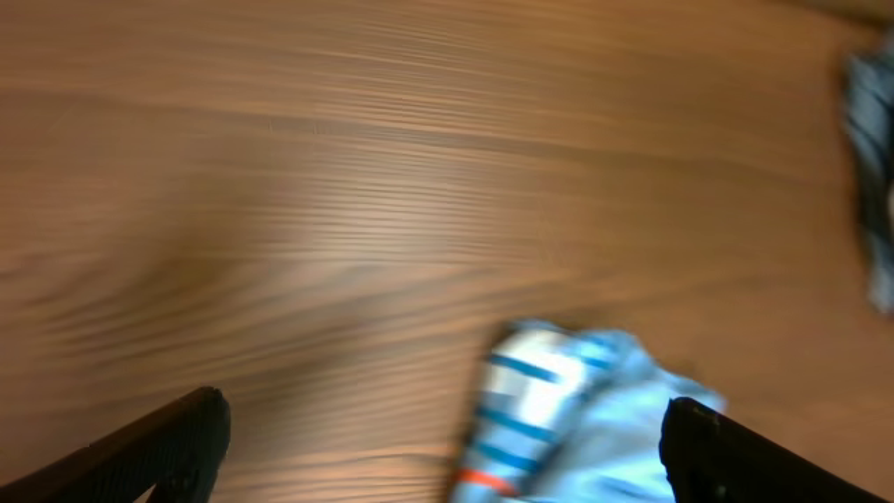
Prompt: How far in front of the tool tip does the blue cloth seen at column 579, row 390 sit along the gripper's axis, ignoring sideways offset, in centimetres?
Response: 15.4 cm

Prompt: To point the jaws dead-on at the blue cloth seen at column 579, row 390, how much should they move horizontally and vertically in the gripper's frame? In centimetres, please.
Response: Right 8.5 cm, then down 13.7 cm

